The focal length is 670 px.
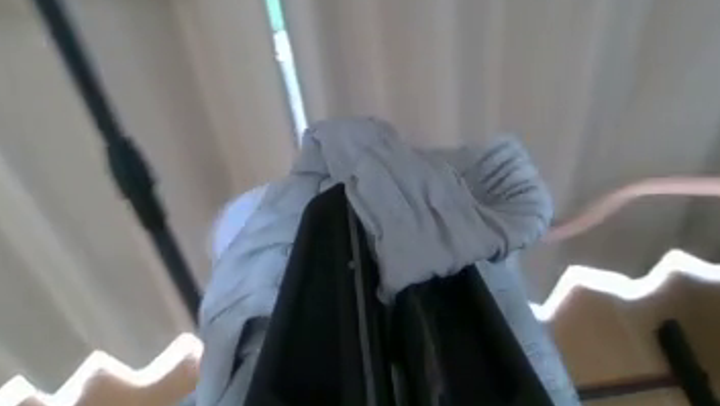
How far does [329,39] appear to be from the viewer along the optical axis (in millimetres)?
773

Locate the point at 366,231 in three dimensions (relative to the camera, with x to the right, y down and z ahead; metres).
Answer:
(0.001, 0.004, 0.098)

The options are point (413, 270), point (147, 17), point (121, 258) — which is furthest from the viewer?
point (121, 258)

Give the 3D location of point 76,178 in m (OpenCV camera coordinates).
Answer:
(-0.377, -0.033, 0.861)

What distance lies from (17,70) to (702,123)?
925 mm

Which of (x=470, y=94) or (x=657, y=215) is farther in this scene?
(x=657, y=215)

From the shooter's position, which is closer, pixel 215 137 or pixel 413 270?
pixel 413 270

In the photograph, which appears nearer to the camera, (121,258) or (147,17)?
(147,17)

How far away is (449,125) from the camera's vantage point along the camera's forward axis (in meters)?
0.908

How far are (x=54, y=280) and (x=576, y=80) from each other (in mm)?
824

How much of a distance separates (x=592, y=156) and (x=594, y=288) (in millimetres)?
396

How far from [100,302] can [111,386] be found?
0.989ft

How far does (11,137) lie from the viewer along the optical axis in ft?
2.575

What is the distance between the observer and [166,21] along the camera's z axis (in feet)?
2.401

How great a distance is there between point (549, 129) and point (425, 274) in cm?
89.9

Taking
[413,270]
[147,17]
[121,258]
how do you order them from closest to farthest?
[413,270], [147,17], [121,258]

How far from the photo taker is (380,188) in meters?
0.105

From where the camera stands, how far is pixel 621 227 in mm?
1170

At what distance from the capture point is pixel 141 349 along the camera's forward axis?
121.9cm

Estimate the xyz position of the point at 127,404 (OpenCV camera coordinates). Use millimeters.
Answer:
(-461, 400, 1269)

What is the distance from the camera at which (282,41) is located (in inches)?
30.20

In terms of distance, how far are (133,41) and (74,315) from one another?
0.573 metres

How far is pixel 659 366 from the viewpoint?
1206 mm
